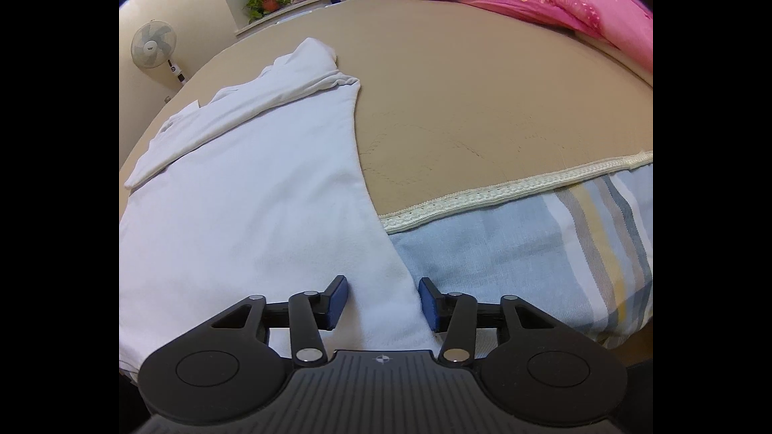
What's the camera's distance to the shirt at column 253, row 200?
8.3 in, roughly.
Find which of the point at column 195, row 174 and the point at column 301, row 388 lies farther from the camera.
It would be the point at column 195, row 174.
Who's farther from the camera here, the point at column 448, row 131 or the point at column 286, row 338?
The point at column 448, row 131 is more distant.
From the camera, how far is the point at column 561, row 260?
That's 5.5 in.
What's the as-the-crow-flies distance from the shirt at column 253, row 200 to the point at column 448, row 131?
Around 7.6 in.
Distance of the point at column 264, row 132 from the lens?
I'd estimate 10.6 in.
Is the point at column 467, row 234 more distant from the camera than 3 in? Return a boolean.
true
